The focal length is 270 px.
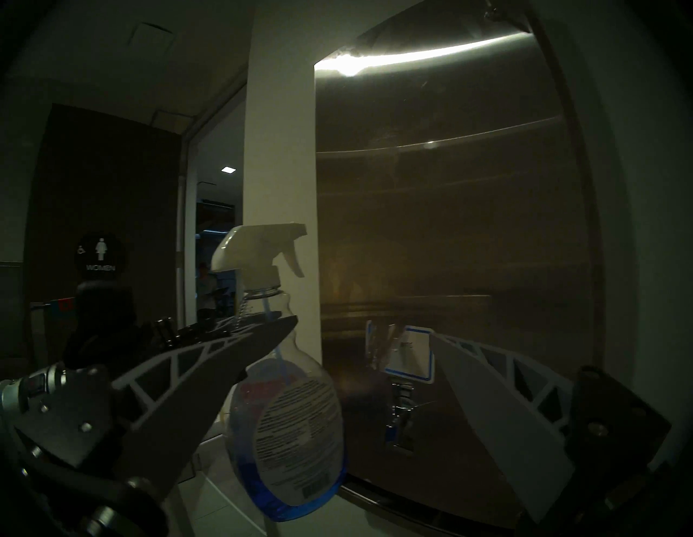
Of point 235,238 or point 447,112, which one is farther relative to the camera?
point 447,112

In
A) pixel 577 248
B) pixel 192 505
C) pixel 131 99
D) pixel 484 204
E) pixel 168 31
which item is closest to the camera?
pixel 577 248

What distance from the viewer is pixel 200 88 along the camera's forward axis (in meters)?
1.43

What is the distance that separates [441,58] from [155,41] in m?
1.66

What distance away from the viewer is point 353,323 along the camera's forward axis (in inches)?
13.13

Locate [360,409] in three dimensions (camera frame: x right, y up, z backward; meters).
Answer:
(0.023, -0.182, -0.323)

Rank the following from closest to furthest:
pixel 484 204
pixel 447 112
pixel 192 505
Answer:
pixel 484 204 < pixel 447 112 < pixel 192 505

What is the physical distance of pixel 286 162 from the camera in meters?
0.51

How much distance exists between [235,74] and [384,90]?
1496 millimetres

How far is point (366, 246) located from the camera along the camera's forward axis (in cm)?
32.3

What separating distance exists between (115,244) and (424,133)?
70.64 inches

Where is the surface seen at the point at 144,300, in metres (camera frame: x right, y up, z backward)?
(-1.214, -0.212, -1.495)

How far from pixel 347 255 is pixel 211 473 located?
6.134 feet

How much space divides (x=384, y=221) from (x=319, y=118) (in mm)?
204

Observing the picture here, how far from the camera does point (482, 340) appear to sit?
23.5 centimetres

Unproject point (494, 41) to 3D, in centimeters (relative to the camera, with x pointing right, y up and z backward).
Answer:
(15.8, 23.3, -22.0)

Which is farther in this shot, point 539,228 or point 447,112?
point 447,112

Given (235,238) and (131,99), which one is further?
(131,99)

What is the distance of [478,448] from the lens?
9.04 inches

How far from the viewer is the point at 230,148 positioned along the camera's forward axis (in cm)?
253.4

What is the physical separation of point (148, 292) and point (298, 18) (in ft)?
5.45

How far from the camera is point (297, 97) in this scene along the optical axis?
0.50 m

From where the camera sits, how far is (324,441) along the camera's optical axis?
0.22 m
